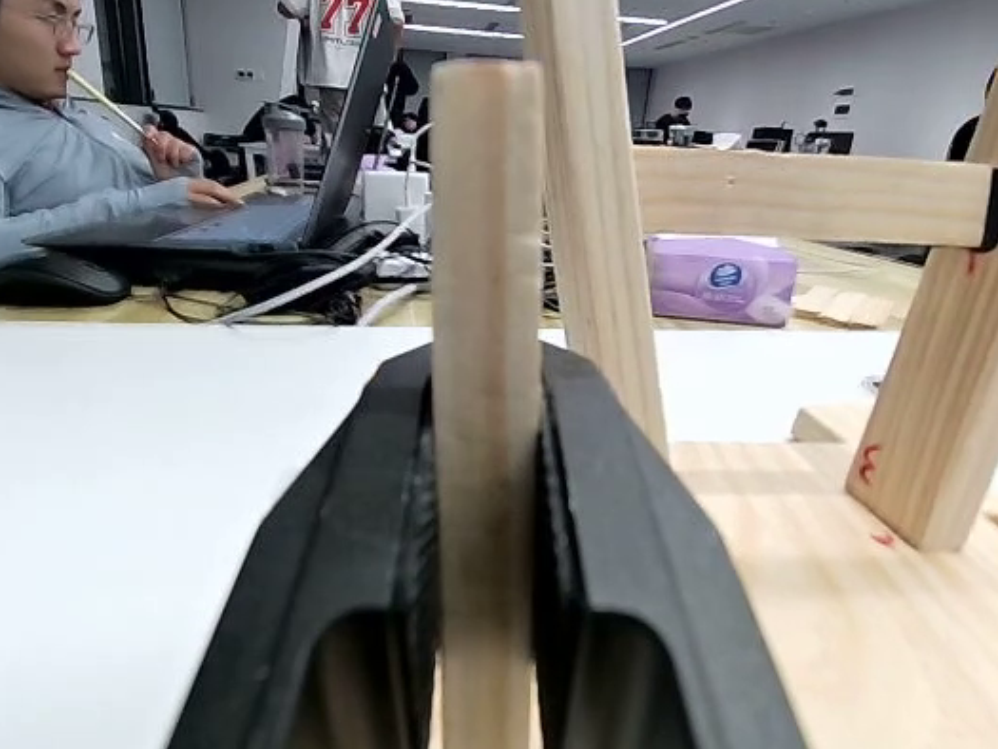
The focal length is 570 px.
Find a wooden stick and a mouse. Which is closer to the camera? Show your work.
Wooden stick: pixel (489, 103), depth: about 6.3 cm
Mouse: pixel (94, 284), depth: about 44.5 cm
Comparison: 6.3 < 44.5
Closer to the camera: wooden stick
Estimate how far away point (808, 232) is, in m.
0.158
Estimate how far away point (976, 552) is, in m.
0.189
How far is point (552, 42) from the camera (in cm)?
13.2
